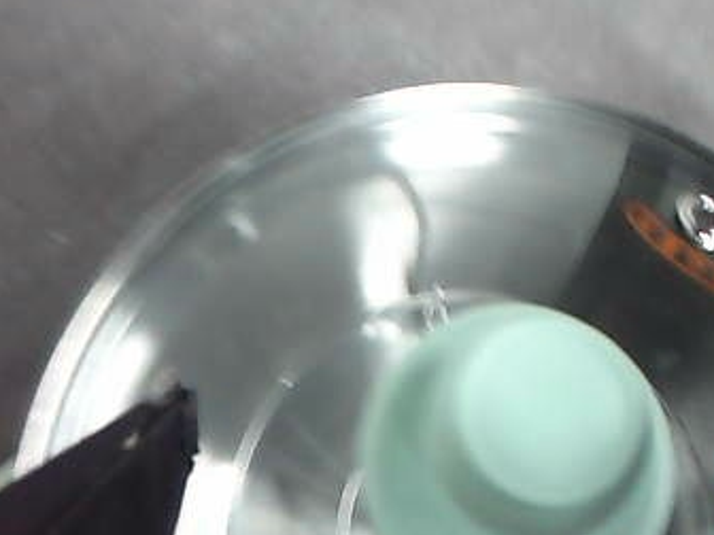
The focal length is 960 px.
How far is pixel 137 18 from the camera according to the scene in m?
0.377

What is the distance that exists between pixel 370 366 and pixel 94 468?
0.110m

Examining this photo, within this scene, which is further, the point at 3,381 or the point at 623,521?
the point at 3,381

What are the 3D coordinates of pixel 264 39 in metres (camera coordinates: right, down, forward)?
(-0.036, -0.088, 0.374)

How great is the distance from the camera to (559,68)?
370 mm

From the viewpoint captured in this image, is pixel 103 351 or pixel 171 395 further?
pixel 103 351

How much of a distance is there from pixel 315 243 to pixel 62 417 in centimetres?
5.7

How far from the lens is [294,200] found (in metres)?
0.195

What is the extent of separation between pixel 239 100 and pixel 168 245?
0.188 metres

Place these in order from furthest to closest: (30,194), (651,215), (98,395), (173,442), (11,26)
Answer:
(11,26)
(30,194)
(651,215)
(98,395)
(173,442)

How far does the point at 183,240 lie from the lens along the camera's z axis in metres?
0.186

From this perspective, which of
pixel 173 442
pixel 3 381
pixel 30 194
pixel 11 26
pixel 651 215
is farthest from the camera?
pixel 11 26

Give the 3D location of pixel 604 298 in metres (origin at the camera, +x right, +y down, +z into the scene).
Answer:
(0.054, 0.007, 0.208)

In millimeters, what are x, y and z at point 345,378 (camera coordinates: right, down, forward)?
(-2, 24, 210)

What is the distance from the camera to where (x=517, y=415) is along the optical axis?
0.132 meters

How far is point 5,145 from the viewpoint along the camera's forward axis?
1.169 ft

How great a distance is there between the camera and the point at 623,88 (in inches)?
14.45

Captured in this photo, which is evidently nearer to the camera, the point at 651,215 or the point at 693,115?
the point at 651,215

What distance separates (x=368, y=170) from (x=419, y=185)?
0.039 ft

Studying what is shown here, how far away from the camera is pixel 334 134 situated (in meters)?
0.194

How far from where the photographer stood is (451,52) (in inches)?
14.67

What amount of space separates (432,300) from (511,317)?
0.246 ft

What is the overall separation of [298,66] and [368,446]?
0.244 m
